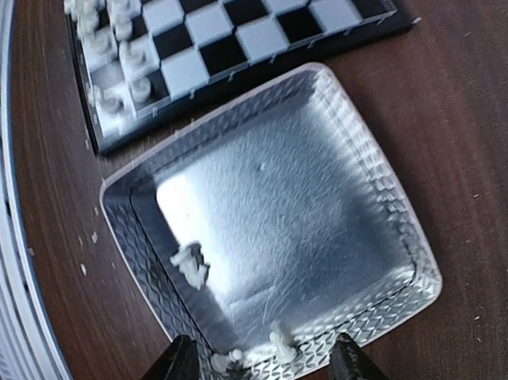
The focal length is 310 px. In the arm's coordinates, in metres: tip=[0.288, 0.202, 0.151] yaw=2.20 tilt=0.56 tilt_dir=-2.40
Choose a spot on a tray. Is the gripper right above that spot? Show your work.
Tray: pixel (281, 182)
Where the gripper would land: (275, 281)
Offset right in the image ≈ 0.006 m
Offset up in the image ≈ 0.072 m
Image right, in the arm's axes = (cos(yaw), sin(yaw)) = (cos(2.20), sin(2.20)) = (-0.589, 0.808)
Image up, in the arm's axes = (-sin(yaw), cos(yaw)) = (-0.808, -0.589)
Move = offset right · image right + offset up · image up = 0.006 · (-0.589, 0.808) + 0.072 · (-0.808, -0.589) = (-0.062, -0.038) m
New position = tip + move = (0.288, 0.202) + (-0.062, -0.038) = (0.226, 0.164) m
Distance to move = √((-0.062)² + (-0.038)²) = 0.073 m
Lined up (within 0.02 m)? 0.073 ≥ 0.02, so no
